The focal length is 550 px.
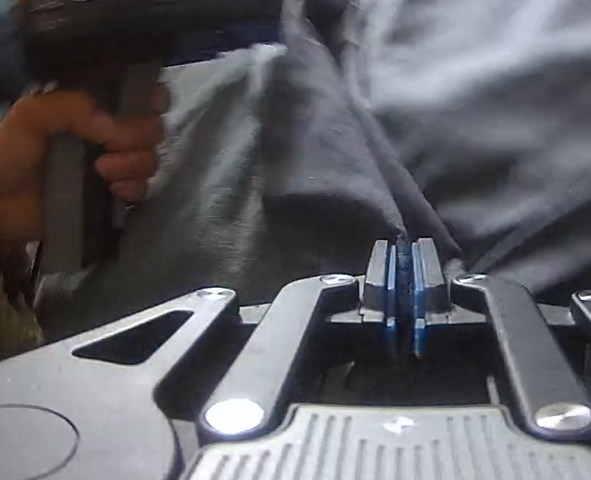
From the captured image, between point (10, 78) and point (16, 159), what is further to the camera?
point (10, 78)

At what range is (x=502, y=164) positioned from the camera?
0.500ft

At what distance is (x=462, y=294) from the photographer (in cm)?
9.5

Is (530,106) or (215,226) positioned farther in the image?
(215,226)

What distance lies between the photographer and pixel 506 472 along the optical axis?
5.0 centimetres

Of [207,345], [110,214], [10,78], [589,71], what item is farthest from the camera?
[10,78]

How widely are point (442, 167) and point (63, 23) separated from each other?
176 millimetres

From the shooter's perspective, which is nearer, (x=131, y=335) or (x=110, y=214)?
(x=131, y=335)

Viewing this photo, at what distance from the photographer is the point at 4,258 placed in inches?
10.39

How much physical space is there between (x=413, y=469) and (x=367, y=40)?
8.53 inches

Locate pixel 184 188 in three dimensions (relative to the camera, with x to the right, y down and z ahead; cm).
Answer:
(-5.3, -2.3, 26.2)

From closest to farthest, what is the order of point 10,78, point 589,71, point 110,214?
point 589,71 < point 110,214 < point 10,78

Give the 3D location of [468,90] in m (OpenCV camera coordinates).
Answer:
(0.058, -0.049, 0.176)

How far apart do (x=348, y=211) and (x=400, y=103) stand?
6.4 centimetres

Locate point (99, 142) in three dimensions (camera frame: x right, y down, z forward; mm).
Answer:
(-94, -42, 253)

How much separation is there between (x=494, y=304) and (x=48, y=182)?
0.229 meters

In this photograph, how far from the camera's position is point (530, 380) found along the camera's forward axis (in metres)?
0.063

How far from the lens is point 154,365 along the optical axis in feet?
0.239

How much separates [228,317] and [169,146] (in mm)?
229

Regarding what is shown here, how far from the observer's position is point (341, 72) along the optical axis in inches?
8.92

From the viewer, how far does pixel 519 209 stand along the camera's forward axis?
0.143 meters

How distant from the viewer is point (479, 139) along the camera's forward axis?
16.2cm
